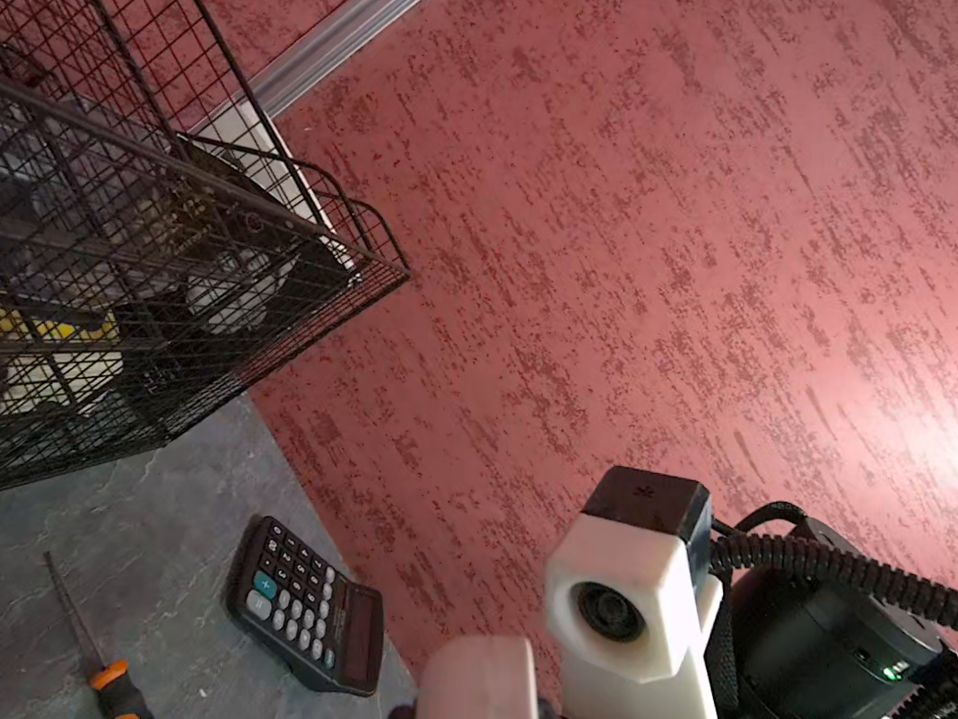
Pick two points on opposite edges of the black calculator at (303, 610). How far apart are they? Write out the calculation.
Actual span: about 15.4 cm
Edges: (237, 563), (380, 666)
Span in the image = sqrt((380 - 237)^2 + (666 - 563)^2) = 176 px
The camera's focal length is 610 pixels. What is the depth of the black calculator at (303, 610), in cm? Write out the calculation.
Depth = focal length * actual span / span in the image = 610 * 15.4 / 176 = 53.4 cm
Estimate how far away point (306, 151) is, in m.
0.712
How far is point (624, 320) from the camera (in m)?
0.684
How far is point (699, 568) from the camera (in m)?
0.155
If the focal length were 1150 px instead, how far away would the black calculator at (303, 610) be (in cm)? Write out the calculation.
Depth = focal length * actual span / span in the image = 1150 * 15.4 / 176 = 100.6 cm
